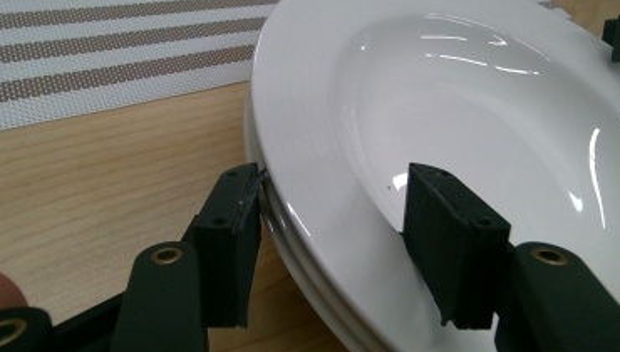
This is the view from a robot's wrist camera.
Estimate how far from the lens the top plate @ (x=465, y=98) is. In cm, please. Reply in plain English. It's 18.5 cm away.
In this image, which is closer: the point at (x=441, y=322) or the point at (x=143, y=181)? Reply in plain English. That's the point at (x=441, y=322).
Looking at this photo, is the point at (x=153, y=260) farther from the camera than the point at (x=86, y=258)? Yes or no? No.
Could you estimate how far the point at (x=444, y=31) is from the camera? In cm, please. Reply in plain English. 17.9 cm.
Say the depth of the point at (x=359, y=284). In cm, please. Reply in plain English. Around 8.2 cm.
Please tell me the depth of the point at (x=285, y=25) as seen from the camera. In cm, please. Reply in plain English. Its depth is about 12.6 cm.
